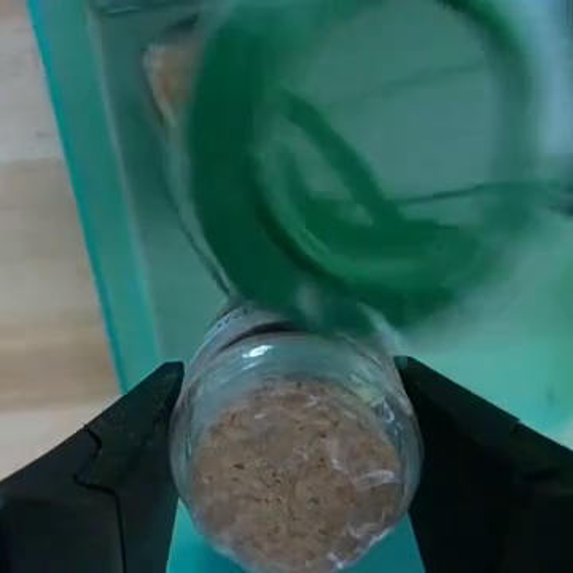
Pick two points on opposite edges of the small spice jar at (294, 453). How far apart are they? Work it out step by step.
Real span ≈ 3.7 cm
Endpoints: (174, 412), (412, 495)
Apparent span = √((412 − 174)² + (495 − 412)²) = 252 px
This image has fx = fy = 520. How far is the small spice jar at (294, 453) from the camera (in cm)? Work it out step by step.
Depth = focal length × real span / apparent span = 520 × 3.7 / 252 = 7.6 cm
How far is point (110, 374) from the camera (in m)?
0.164
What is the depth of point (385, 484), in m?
0.073
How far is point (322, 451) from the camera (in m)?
0.072
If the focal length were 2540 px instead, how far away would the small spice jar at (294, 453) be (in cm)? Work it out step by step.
Depth = focal length × real span / apparent span = 2540 × 3.7 / 252 = 37.3 cm
